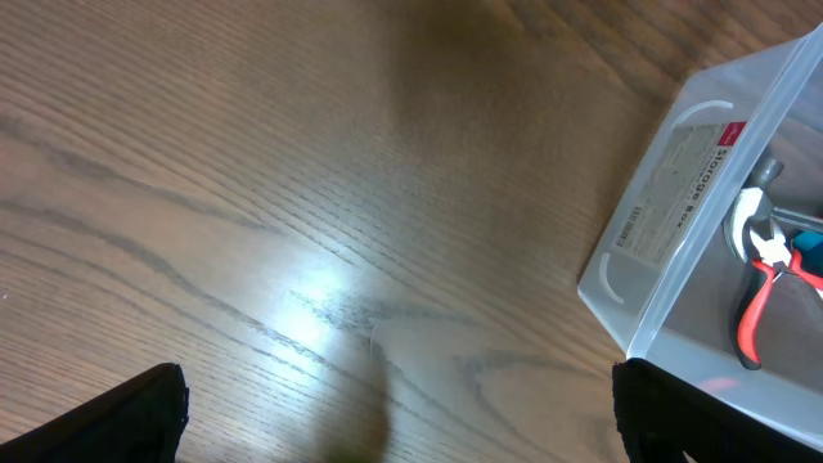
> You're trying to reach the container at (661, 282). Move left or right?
right
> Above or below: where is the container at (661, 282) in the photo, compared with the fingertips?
above
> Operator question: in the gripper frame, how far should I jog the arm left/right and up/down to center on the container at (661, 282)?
right 11.4cm, down 3.2cm
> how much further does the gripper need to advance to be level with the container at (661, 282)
about 9.1cm
